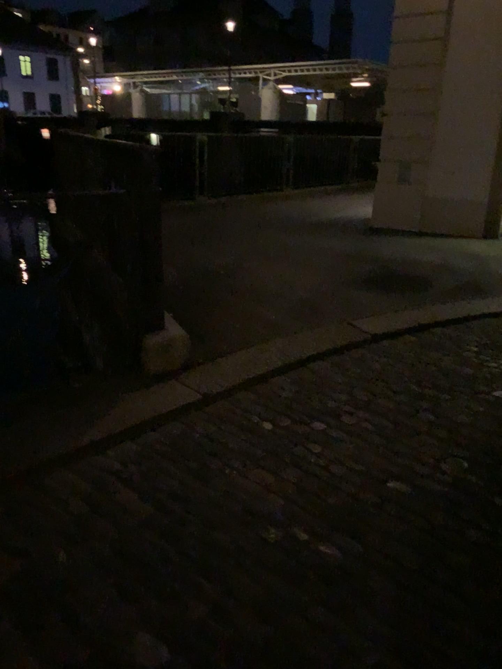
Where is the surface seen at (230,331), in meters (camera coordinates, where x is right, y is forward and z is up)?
(-0.13, 3.73, -0.03)

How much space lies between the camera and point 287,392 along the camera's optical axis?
303cm

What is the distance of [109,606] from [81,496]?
0.59 metres

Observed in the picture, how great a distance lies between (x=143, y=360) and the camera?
10.1 feet

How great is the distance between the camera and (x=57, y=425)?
8.43 feet

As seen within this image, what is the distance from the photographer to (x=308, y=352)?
3.51 m

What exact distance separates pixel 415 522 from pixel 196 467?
0.91 m

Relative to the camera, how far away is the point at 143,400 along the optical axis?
2.83m

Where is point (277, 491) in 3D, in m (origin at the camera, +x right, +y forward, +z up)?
(0.11, 2.17, -0.65)

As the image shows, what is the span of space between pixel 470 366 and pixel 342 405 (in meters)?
0.94

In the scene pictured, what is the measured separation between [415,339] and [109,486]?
91.2 inches

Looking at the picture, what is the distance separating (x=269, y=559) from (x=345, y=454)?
738mm

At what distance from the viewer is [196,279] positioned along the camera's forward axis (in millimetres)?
4746

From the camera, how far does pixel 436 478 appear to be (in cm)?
224

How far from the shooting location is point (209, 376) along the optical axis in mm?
3133

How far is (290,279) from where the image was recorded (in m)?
4.86

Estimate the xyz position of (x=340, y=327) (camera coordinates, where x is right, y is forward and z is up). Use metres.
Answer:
(0.64, 3.92, 0.00)
